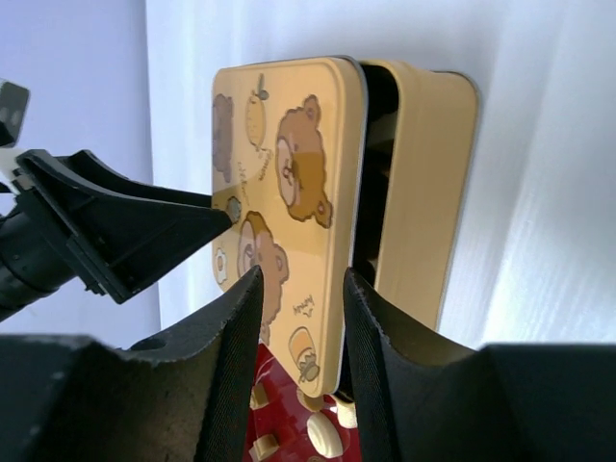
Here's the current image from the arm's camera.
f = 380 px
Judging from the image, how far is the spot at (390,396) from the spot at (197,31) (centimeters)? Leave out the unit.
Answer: 47.8
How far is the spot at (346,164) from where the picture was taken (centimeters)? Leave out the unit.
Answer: 16.0
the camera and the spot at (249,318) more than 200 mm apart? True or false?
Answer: False.
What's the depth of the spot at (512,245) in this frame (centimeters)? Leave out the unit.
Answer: 17.5
